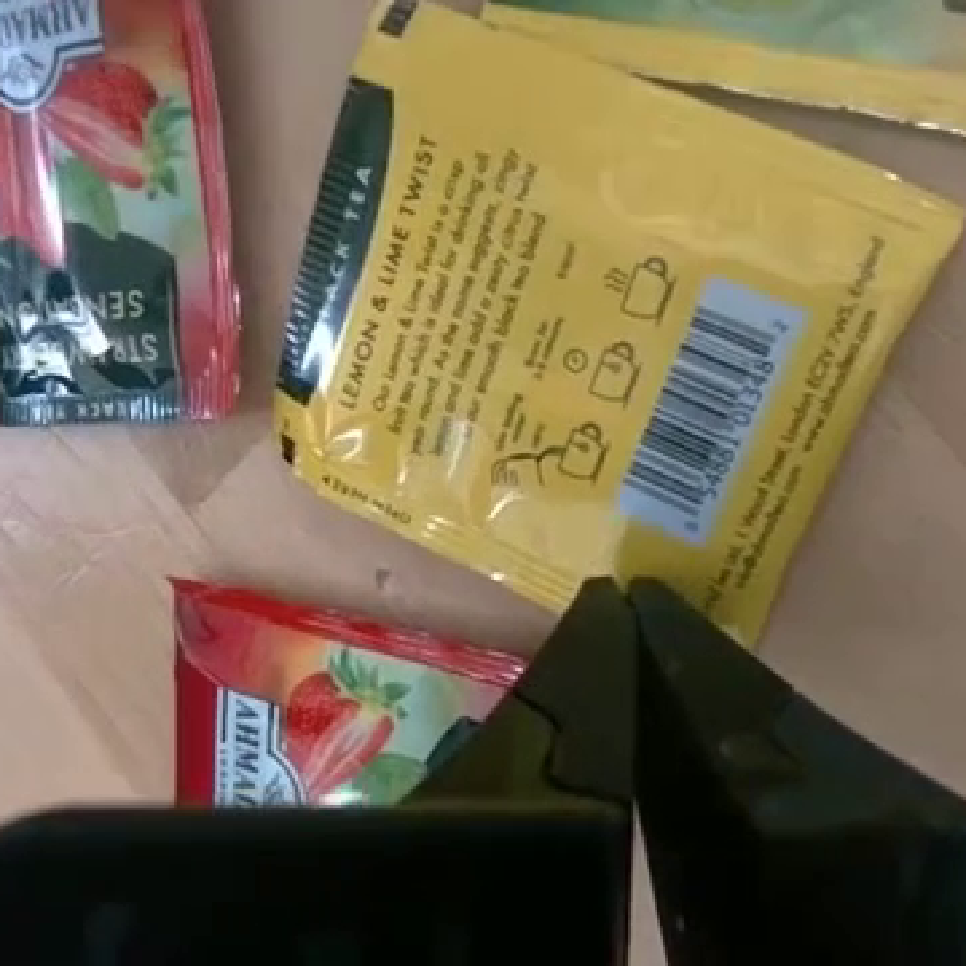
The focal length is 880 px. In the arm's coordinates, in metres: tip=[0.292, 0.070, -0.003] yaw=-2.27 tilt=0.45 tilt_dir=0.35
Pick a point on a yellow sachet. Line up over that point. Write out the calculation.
Yellow sachet: pixel (610, 363)
Going straight down, the gripper lands at: (651, 612)
Error right in the image ≈ -0.004 m
Error up in the image ≈ 0.033 m
Image right, in the arm's axes = (cos(yaw), sin(yaw)) = (cos(-2.27), sin(-2.27)) = (-0.644, -0.765)
Image up, in the arm's axes = (-sin(yaw), cos(yaw)) = (0.765, -0.644)
Move = error right × image right + error up × image up = -0.004 × (-0.644, -0.765) + 0.033 × (0.765, -0.644) = (0.028, -0.018) m
New position = tip + move = (0.292, 0.070) + (0.028, -0.018) = (0.320, 0.052) m
Length of the move = √(0.028² + (-0.018)²) = 0.033 m
Lined up to begin with (within 0.02 m)? 0.033 ≥ 0.02, so no
